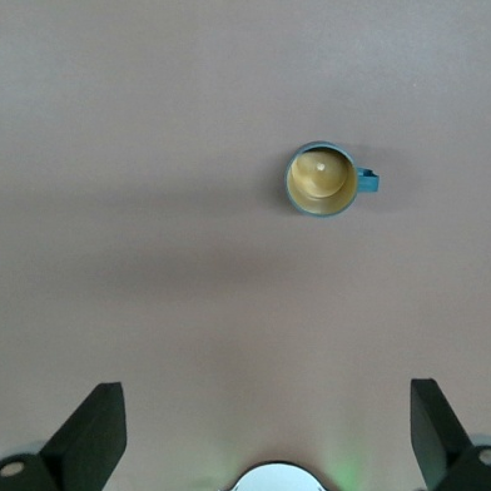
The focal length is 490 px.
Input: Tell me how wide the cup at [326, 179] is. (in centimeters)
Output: ~9.8 centimeters
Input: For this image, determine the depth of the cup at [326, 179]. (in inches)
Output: ~24.7 inches
